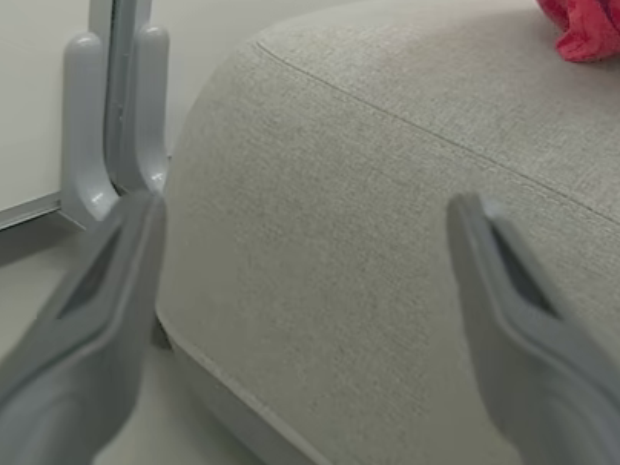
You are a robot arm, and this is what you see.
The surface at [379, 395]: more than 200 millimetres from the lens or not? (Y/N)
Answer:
Y
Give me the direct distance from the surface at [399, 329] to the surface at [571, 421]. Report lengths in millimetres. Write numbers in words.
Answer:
three hundred thirty-one millimetres
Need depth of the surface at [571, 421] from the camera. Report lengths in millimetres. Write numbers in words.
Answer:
sixty-seven millimetres
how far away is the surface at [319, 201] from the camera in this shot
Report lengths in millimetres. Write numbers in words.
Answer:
four hundred fourteen millimetres
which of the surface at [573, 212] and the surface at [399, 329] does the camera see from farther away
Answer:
the surface at [399, 329]
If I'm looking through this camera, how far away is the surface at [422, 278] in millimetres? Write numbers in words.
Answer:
three hundred seventy-nine millimetres
